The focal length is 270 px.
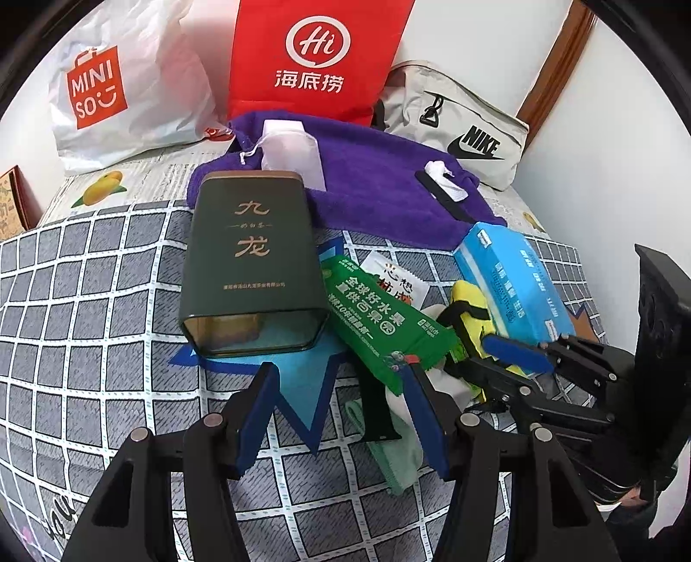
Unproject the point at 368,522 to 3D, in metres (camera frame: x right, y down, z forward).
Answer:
(0.018, 0.141, 0.125)

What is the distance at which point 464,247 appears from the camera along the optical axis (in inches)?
10.14

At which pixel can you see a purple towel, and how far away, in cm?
(367, 173), 31.7 cm

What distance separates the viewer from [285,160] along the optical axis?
228 mm

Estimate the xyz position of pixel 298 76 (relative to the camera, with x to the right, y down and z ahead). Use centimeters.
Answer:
(-5.9, -30.9, 26.6)

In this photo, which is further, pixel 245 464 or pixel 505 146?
pixel 505 146

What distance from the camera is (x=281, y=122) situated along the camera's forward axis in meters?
0.277

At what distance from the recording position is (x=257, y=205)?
15.4cm

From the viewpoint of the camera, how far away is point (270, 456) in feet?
0.444

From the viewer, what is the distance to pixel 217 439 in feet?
0.219

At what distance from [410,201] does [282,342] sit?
240 millimetres

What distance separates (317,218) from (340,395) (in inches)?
5.96

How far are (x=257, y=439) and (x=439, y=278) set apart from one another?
0.226 metres

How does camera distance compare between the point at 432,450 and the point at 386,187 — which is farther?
the point at 386,187

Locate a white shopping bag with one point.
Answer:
(121, 87)

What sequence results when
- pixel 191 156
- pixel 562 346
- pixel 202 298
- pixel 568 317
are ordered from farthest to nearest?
pixel 191 156
pixel 568 317
pixel 562 346
pixel 202 298

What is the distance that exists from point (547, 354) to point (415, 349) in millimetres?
98

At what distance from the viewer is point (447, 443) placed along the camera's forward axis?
0.222 ft

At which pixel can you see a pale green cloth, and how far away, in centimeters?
(389,450), 14.4 centimeters

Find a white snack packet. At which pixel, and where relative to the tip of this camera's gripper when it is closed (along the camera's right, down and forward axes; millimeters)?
(397, 277), offset (51, -55, 101)

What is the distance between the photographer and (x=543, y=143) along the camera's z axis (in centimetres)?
47.1

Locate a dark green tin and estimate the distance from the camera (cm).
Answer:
[251,260], 13.2 cm

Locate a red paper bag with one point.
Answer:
[320, 56]
